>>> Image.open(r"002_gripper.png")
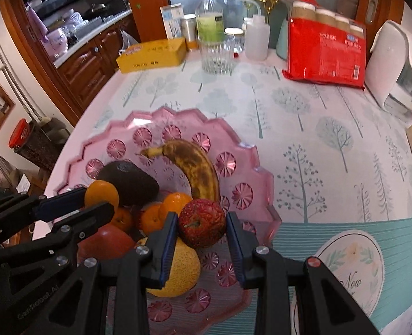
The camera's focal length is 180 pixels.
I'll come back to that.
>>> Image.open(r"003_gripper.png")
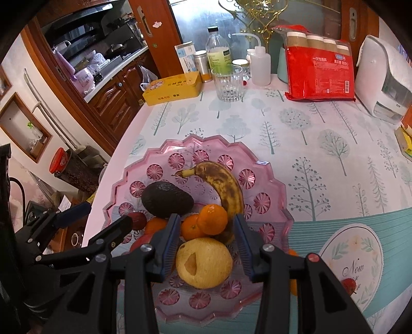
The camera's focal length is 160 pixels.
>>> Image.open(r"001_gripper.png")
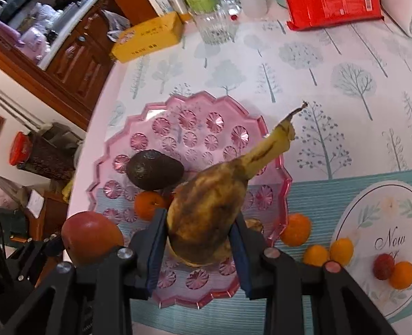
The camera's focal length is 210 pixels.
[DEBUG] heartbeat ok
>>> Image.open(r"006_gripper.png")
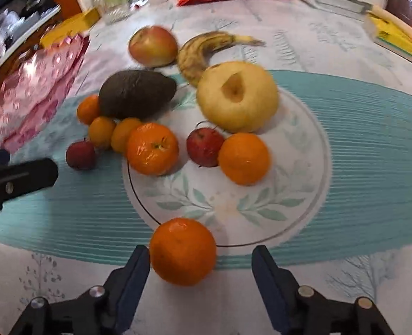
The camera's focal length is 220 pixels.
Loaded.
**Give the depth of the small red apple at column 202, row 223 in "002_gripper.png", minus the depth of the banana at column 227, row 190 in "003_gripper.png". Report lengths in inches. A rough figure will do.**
-4 inches.

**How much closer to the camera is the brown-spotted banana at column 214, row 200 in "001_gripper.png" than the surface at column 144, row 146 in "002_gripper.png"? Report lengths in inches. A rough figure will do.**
5 inches.

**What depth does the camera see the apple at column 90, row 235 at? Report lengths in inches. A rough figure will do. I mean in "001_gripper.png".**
Roughly 7 inches.

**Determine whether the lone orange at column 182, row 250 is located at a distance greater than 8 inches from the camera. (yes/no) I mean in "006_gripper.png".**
No.

